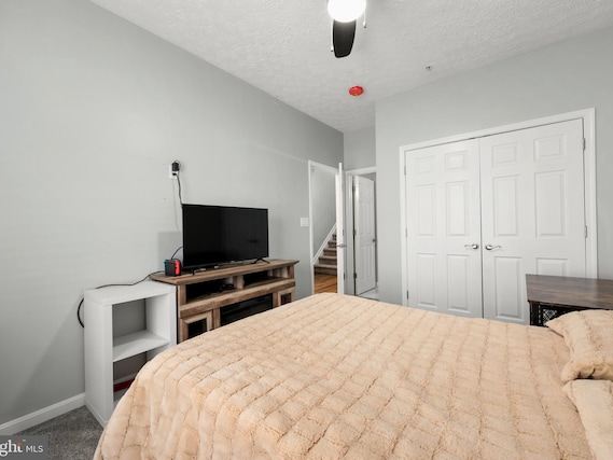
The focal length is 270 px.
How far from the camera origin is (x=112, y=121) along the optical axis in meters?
2.11

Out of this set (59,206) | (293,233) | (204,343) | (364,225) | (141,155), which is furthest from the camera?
(364,225)

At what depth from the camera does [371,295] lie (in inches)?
190

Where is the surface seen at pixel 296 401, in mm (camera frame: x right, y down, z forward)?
(-26, 504, 809)

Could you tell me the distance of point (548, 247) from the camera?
2.46 m

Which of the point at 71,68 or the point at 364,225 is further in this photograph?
the point at 364,225

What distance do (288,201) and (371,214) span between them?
6.66ft

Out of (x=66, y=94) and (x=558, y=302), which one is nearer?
(x=558, y=302)

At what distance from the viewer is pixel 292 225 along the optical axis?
371 cm

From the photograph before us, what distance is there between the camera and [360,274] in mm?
4709

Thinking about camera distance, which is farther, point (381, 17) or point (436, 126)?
point (436, 126)

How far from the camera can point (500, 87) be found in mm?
2663

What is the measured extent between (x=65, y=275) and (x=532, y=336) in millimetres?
2725

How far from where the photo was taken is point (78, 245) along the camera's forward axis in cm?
195

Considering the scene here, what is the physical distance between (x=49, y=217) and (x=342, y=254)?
334cm

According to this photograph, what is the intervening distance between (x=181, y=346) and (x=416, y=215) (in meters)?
2.81

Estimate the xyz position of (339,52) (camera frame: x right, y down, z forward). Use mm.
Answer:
(224, -1163, 1787)

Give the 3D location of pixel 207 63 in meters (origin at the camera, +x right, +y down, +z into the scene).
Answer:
(-0.96, -1.64, 2.73)

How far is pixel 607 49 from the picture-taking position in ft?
7.14

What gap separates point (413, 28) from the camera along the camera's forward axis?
2.20 meters

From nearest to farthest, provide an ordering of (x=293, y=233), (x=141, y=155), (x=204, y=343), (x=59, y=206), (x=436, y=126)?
(x=204, y=343), (x=59, y=206), (x=141, y=155), (x=436, y=126), (x=293, y=233)

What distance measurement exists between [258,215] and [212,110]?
1.14 meters

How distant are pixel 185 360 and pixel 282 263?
1871 millimetres
